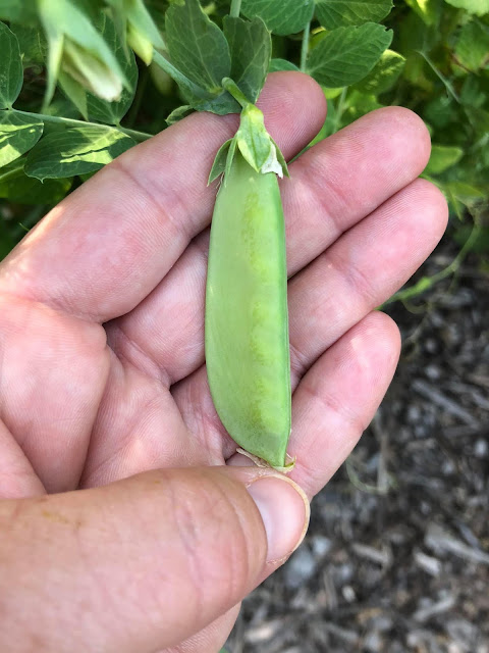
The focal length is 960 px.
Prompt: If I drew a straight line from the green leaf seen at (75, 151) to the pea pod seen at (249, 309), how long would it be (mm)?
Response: Approx. 56mm

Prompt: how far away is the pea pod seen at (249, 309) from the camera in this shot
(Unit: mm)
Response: Approx. 233mm

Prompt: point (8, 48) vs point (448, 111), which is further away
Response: Point (448, 111)

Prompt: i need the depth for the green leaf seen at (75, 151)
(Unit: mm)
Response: Approx. 226mm

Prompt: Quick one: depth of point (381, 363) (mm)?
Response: Approx. 272mm

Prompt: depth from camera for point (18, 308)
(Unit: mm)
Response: Approx. 233mm

